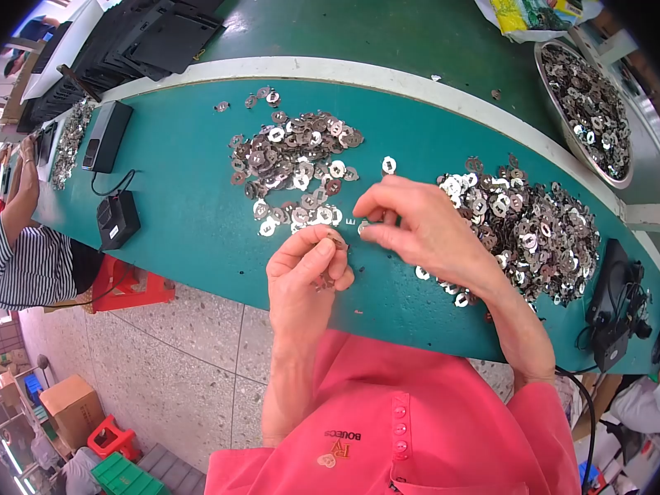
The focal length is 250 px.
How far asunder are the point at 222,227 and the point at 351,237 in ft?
0.512

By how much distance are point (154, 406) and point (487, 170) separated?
7.160 ft

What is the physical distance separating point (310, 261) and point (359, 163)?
0.431 feet

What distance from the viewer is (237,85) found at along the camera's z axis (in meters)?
0.282

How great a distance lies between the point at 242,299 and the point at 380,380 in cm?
21.7

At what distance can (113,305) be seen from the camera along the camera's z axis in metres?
0.722

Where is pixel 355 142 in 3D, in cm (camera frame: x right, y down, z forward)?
(2.9, -11.9, 26.9)

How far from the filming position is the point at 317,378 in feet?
1.176

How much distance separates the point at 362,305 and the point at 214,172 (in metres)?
0.245

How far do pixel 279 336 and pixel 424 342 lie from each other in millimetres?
174

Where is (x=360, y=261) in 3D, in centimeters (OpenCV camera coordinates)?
(3.4, 1.6, 28.0)

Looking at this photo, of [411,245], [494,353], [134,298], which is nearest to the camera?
[411,245]

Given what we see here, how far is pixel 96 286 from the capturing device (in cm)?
62.4

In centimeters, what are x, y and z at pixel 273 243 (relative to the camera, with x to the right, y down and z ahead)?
(-6.6, -0.6, 28.9)

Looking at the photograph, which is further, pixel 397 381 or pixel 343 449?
pixel 397 381

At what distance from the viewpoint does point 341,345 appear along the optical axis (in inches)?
14.83

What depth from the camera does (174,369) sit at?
46.17 inches

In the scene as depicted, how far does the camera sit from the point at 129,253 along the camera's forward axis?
0.312 metres

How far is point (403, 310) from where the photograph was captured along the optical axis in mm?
276

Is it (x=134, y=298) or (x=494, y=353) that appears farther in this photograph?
(x=134, y=298)

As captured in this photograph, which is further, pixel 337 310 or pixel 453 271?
pixel 337 310

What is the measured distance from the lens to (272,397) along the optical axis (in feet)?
0.884

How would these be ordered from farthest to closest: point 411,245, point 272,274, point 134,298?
point 134,298 → point 272,274 → point 411,245
